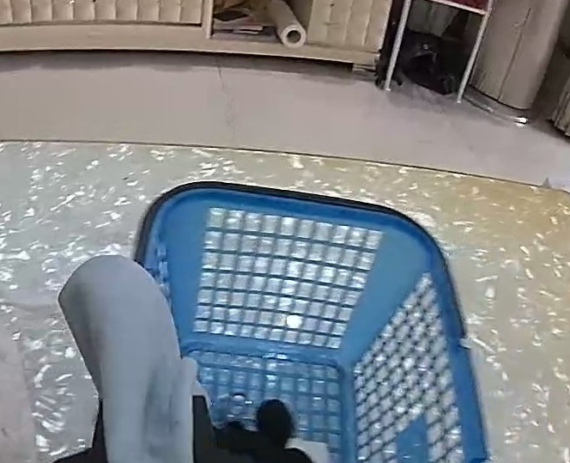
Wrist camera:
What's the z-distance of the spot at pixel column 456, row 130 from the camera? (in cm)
164.0cm
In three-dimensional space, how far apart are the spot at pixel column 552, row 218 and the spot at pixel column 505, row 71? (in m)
1.351m
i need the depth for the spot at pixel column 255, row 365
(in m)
0.363m
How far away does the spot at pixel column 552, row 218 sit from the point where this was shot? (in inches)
23.7in
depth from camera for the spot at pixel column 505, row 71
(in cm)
173.8cm
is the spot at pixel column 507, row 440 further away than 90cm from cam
nope
